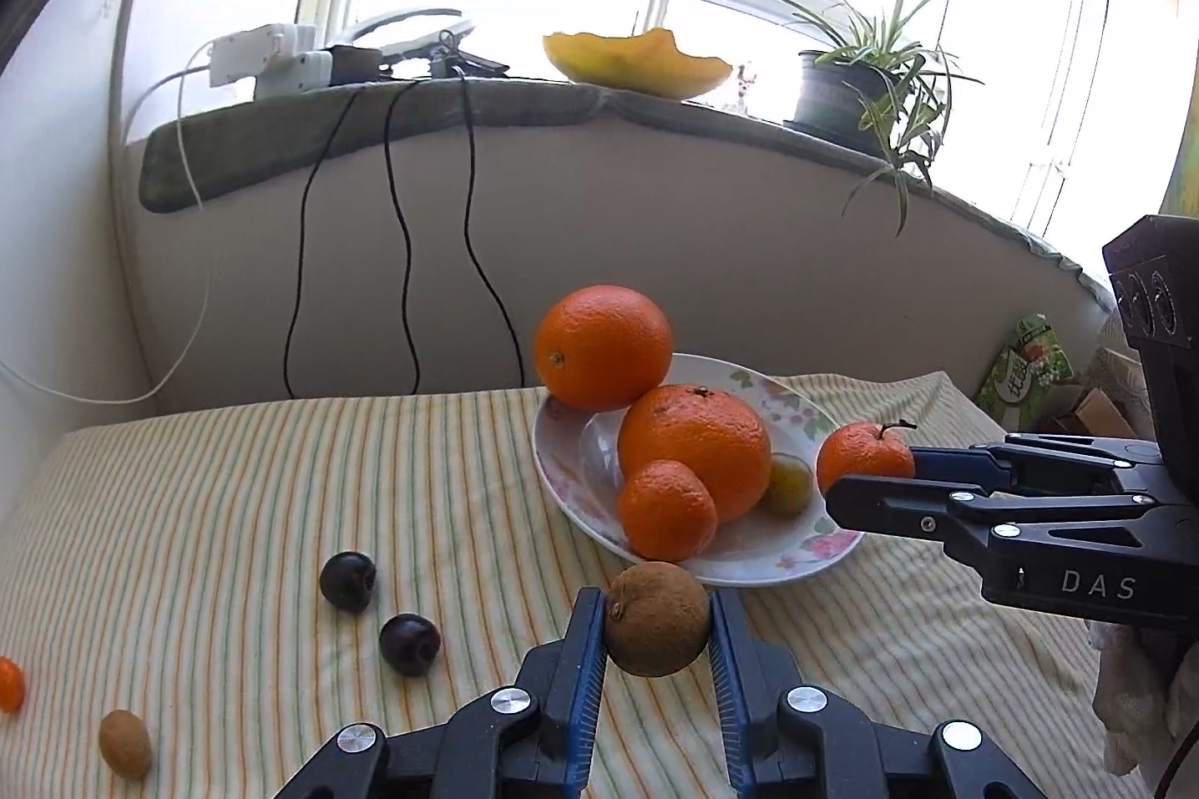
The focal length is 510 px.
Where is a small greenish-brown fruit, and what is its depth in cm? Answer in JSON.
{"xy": [656, 625], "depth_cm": 10.2}
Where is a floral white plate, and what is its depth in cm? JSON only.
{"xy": [758, 550], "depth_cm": 23.3}
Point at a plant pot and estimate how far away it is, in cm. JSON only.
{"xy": [827, 113], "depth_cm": 45.4}
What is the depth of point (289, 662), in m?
0.153
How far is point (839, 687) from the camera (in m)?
0.197
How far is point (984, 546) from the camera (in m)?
0.103
